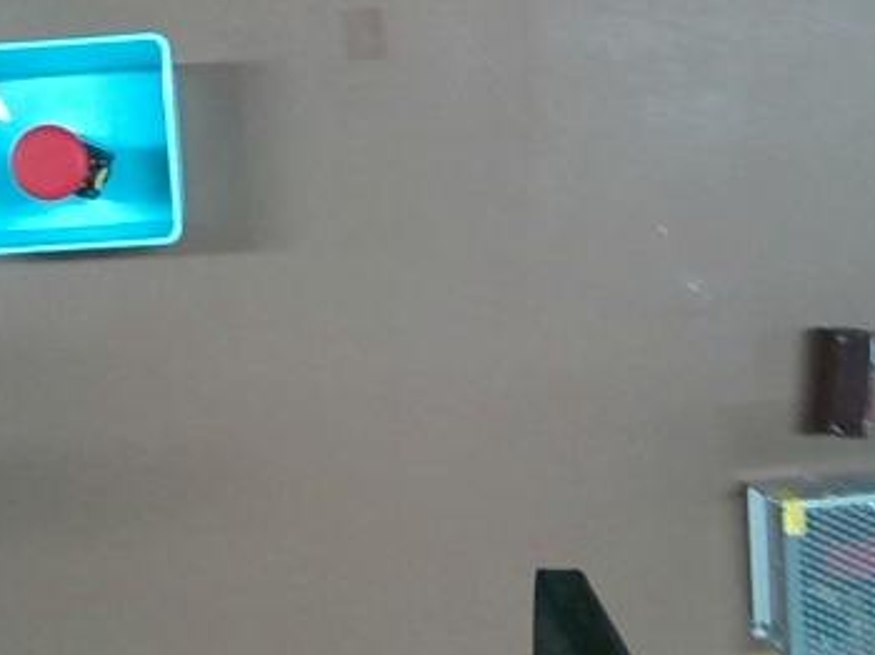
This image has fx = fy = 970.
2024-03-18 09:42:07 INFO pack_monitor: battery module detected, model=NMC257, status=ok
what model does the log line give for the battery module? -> NMC257
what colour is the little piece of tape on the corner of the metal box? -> it's yellow.
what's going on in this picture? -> it's a view down onto a plain brownish surface with a bin holding a round-topped item at the upper left, a dark object at the right edge, a metal box with a perforated cover at the lower right, and a dark gripper tip at the bottom.
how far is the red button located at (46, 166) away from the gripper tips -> About 37 centimetres from the red button located at (46, 166).
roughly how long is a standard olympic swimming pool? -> 50 metres
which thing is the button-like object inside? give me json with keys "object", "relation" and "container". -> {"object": "button-like object", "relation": "in", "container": "plastic bin"}
